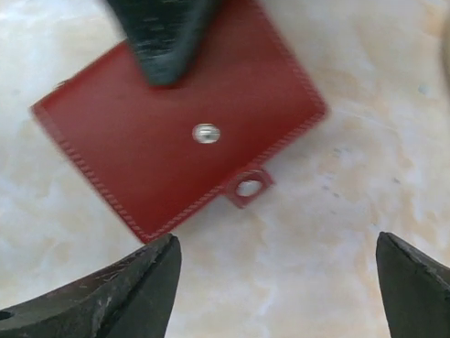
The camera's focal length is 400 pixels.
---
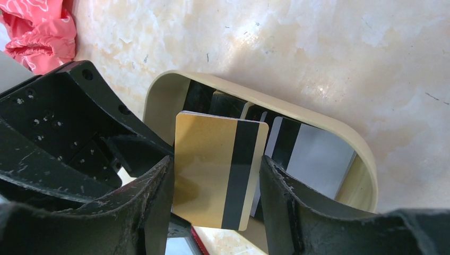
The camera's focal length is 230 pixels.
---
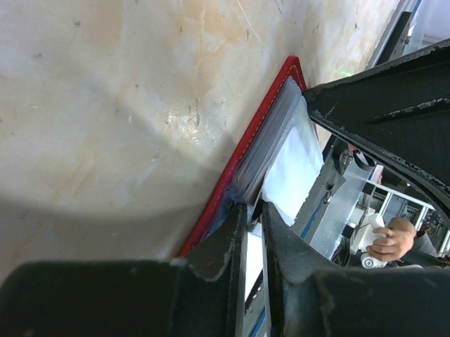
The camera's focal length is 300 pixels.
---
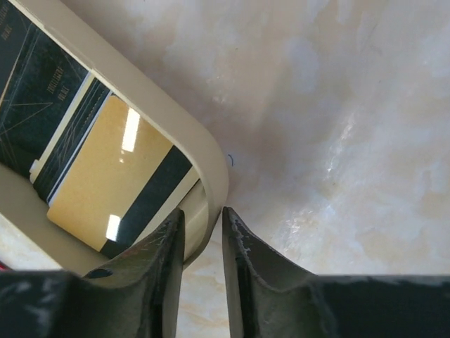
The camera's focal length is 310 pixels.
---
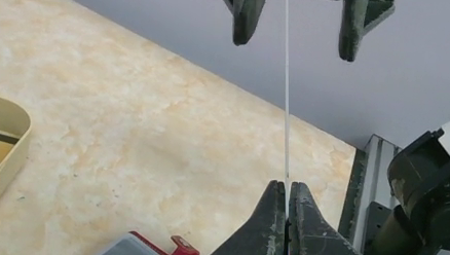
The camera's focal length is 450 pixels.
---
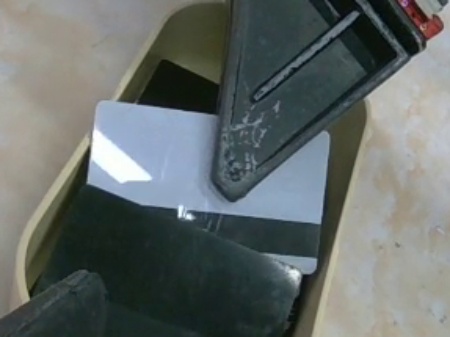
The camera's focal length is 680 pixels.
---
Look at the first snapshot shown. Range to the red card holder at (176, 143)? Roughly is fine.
Maybe 0.17m.
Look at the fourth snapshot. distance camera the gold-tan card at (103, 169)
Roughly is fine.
0.17m from the camera.
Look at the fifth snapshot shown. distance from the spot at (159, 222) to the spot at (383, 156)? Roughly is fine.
0.42m
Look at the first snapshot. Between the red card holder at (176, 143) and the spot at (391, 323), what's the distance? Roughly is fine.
0.11m or so.
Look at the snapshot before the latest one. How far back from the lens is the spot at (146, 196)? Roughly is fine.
Estimated at 0.45m.
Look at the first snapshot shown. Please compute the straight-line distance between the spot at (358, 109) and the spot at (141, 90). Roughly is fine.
Roughly 0.11m.
